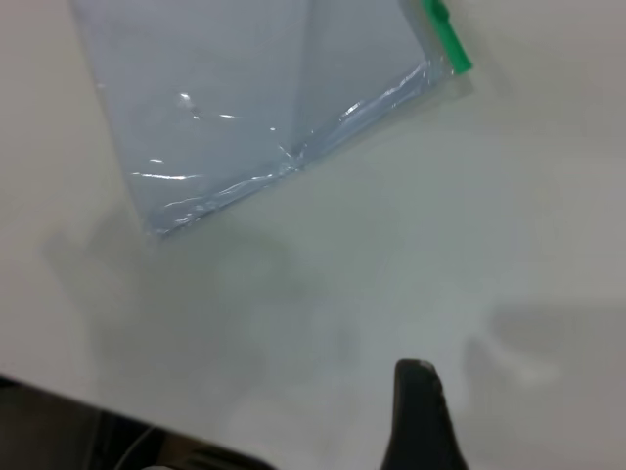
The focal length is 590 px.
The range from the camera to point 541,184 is 351 millimeters.
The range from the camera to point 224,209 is 400 millimeters.
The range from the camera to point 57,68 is 451 millimeters.
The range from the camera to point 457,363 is 349 millimeters.
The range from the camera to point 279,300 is 382 millimeters.
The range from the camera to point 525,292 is 345 millimeters.
